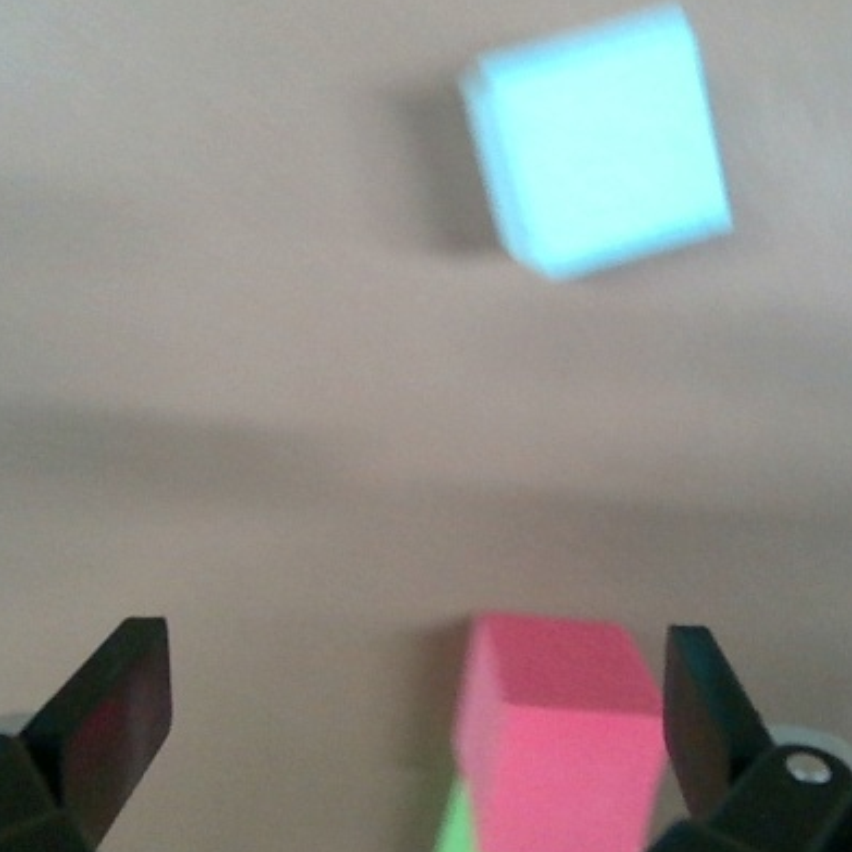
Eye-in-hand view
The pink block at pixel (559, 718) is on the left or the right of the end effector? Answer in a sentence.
Aligning the TCP with the pink block at pixel (559, 718) requires a shift to the right.
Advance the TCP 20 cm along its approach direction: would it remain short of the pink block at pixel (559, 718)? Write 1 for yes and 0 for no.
0
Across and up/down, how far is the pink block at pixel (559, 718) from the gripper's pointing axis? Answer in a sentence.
In the end effector's frame, pointing the fingers straight at the pink block at pixel (559, 718) calls for a shift of 3.9 cm right and 6.8 cm down.
